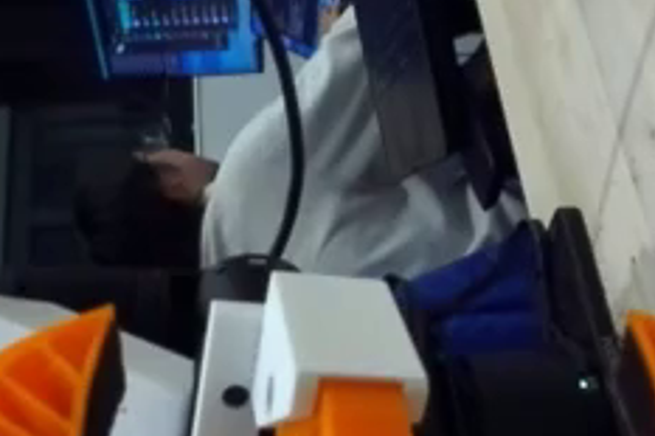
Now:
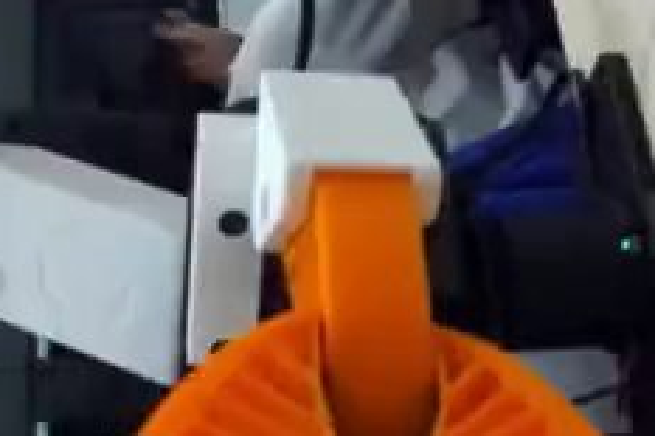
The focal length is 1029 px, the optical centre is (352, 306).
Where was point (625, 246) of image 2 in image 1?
[583, 385]
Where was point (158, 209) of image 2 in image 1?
[164, 370]
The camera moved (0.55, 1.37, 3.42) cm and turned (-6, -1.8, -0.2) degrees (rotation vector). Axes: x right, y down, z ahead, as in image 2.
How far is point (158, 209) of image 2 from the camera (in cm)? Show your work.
Match in image 1: (164, 370)
Lens distortion: small
Without the rotation = (164, 370) rotated by (6, 1.8, 0.2) degrees = (197, 261)
Parallax in y = 261 - 209 = 52 px
Pixels from centre = 261 - 306 = -45 px
Depth = (focal length · move down - pixels from centre · move ahead) / parallax = (1029 · 1.37 - (-45) · 3.42) / 52 = (1409.73 - (-153.9)) / 52 = 1563.63 / 52 = 30.1 cm
